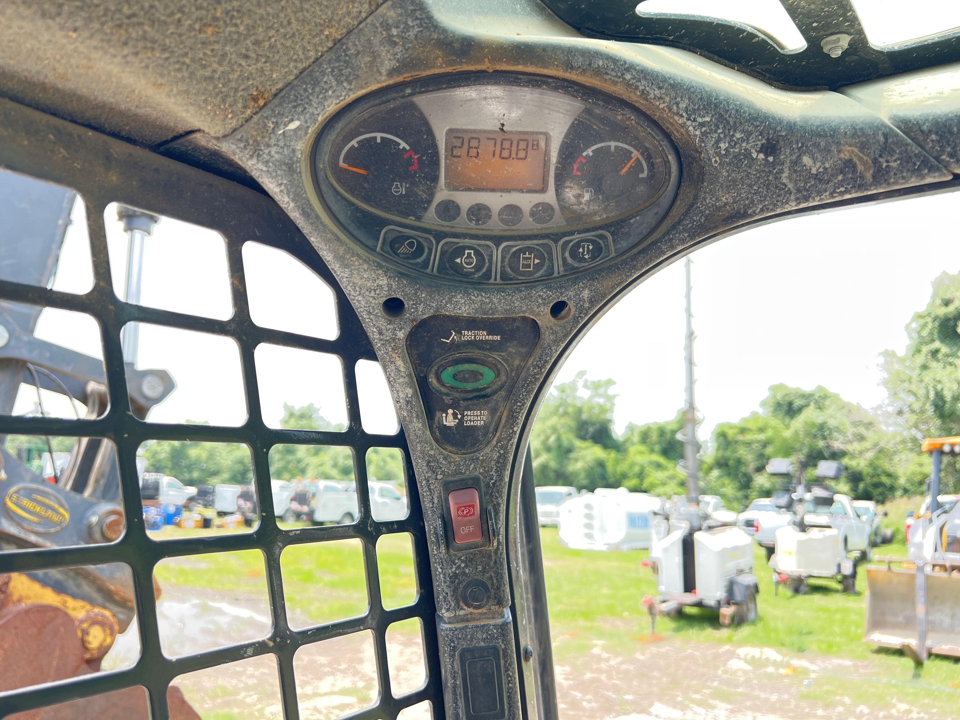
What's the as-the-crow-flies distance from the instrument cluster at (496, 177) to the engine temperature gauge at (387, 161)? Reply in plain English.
It comes to 5.9 cm.
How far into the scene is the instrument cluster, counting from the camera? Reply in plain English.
I'd say 55.8 cm.
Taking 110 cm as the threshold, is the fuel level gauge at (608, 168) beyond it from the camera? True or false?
false
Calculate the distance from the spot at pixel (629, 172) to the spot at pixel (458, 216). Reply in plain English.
Close to 9.5 cm.
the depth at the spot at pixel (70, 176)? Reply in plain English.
Maybe 53.5 cm.
